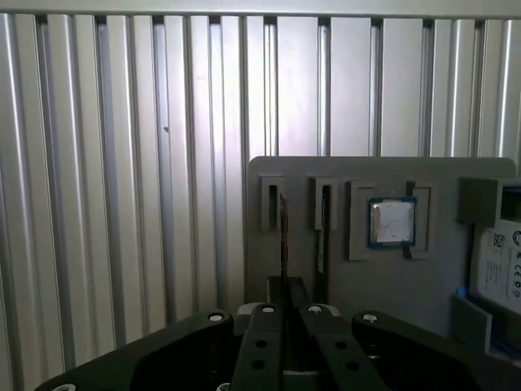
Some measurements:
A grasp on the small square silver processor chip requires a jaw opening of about 3.2 centimeters.
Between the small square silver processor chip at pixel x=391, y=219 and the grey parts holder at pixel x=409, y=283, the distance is 5.6 centimeters.
